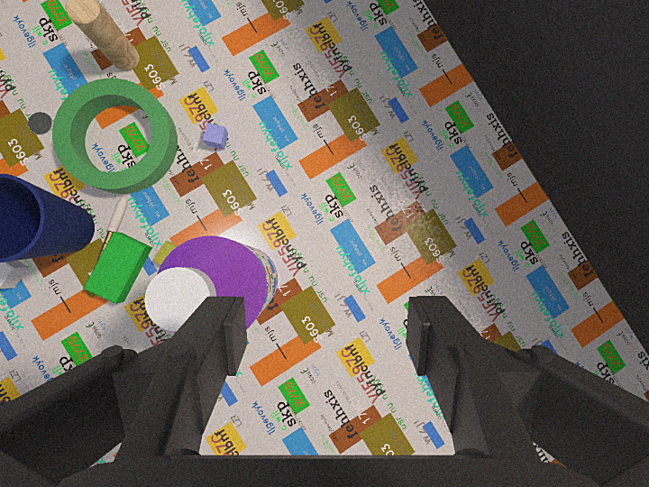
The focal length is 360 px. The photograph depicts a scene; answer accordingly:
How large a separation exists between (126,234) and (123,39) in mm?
186

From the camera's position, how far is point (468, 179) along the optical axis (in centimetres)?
39.7

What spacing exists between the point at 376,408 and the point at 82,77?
0.458 metres

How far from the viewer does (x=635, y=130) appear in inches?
13.47

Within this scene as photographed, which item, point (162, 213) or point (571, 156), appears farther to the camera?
point (571, 156)

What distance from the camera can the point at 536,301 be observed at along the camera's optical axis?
1.296ft

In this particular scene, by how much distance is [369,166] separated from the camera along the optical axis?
0.391 meters

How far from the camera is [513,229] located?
1.305 feet

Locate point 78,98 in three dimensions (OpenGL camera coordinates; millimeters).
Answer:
(-236, 139, -350)

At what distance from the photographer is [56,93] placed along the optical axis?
1.223 feet

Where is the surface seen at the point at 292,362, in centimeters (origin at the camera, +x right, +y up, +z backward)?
(-3.3, -12.2, -37.4)

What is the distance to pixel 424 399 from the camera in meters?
0.381

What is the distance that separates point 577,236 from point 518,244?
156mm

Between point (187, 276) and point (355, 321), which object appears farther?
point (355, 321)

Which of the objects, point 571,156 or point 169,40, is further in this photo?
point 571,156

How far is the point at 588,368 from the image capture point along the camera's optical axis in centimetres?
39.5

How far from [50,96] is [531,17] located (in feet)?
1.633
